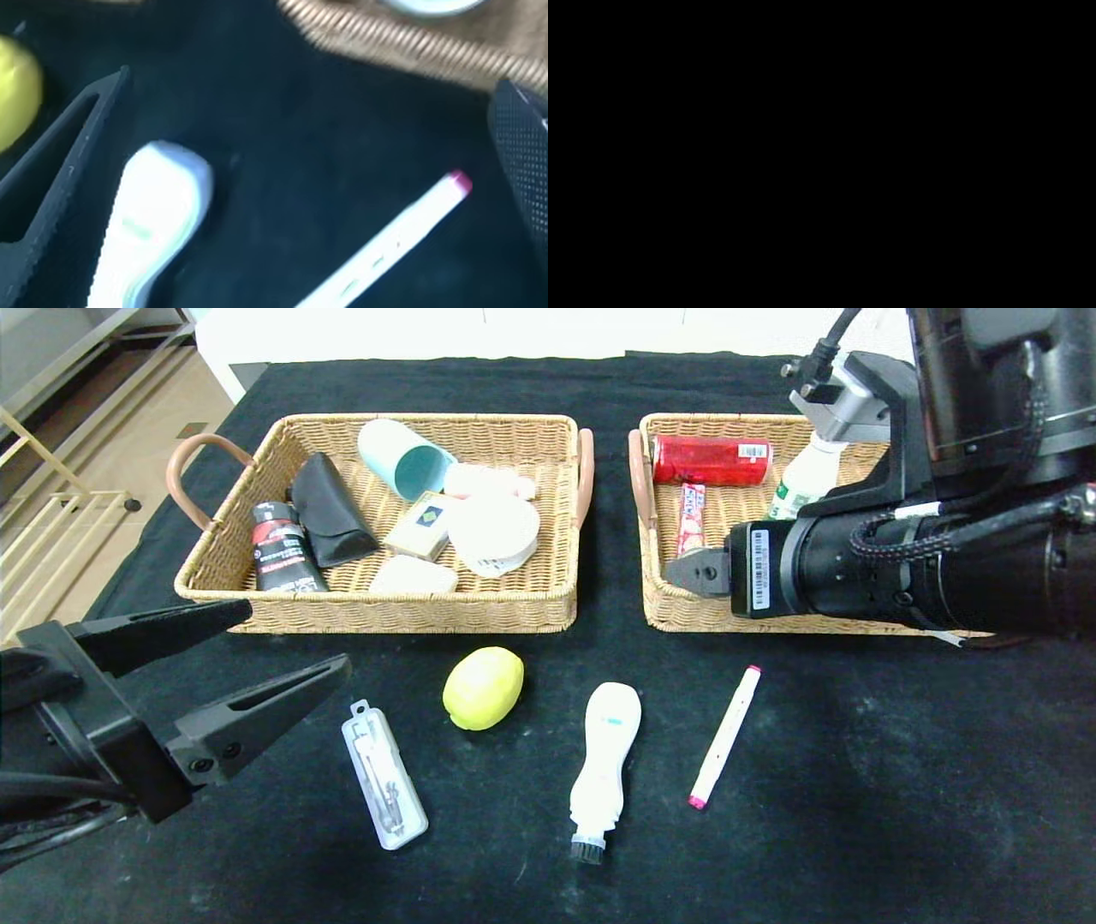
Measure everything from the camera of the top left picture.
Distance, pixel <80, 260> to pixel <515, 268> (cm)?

22.2 cm

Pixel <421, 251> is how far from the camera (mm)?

256 mm

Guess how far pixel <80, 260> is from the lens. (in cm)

9.5 cm

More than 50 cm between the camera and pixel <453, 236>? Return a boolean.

false

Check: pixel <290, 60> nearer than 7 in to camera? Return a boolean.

false

